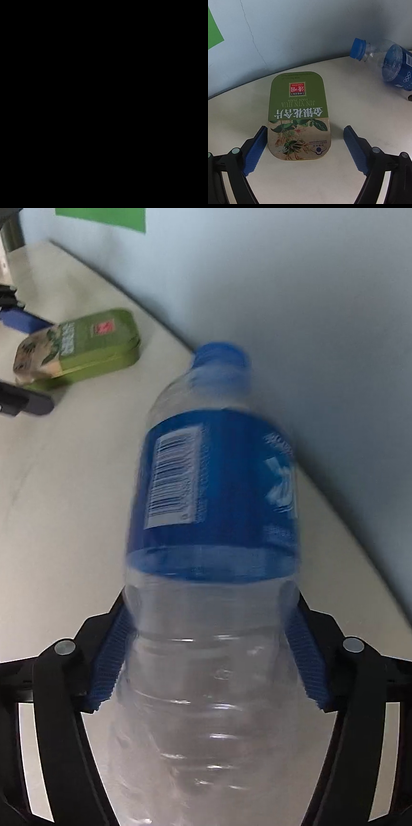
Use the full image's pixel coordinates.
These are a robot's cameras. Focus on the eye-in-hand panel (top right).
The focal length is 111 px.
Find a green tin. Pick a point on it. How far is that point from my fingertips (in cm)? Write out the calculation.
Where the fingertips would meet: at (306, 130), depth ~ 13.1 cm
Green tin: at (299, 119), depth ~ 11.0 cm
Forward = object depth - fingertip depth = 11.0 - 13.1 = -2.1 cm
Right of the fingertips ~ -0.7 cm
Down from the fingertips ~ -1.6 cm
Straight-line distance = sqrt(forward**2 + right**2 + down**2) = sqrt((-2.1)**2 + (-0.7)**2 + (-1.6)**2) = 2.7 cm
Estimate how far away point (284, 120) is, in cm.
10.9
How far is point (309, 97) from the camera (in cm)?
12.0
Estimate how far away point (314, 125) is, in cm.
10.7
